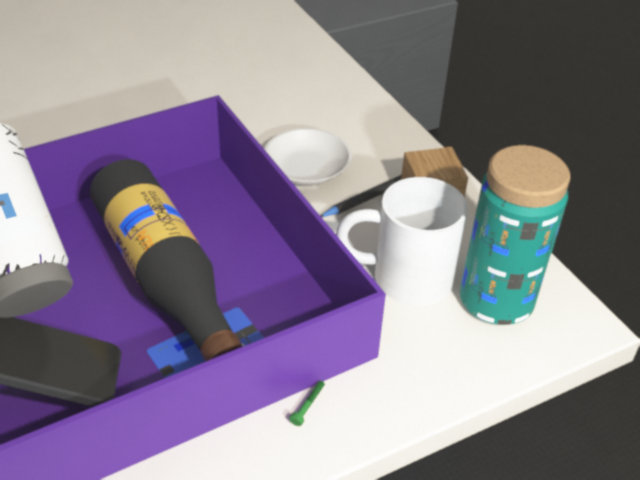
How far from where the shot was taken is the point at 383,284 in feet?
2.400

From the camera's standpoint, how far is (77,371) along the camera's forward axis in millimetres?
604

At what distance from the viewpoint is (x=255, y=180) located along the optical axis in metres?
0.794

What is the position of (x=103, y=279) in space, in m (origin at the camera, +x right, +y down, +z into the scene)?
(-0.188, 0.034, 0.734)

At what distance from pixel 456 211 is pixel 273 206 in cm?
16.9

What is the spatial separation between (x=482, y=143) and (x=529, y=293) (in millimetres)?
1607

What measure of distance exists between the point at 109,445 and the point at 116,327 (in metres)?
0.138

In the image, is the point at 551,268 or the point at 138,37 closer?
the point at 551,268

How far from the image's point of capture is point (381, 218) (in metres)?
0.700

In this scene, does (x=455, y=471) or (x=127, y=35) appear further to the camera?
(x=455, y=471)

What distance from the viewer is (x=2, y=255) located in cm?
59.3

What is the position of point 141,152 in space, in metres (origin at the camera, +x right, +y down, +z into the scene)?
(-0.171, -0.084, 0.811)

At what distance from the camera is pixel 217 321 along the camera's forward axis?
2.115 feet

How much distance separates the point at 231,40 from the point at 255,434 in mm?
573

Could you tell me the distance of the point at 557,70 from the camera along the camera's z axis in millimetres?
2522

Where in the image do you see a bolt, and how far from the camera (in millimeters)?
(299, 415), 627 millimeters

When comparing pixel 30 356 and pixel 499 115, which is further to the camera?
pixel 499 115

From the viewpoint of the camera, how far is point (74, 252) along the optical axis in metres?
0.758

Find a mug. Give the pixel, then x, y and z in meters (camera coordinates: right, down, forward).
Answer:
(409, 250), at (0.073, 0.009, 0.685)
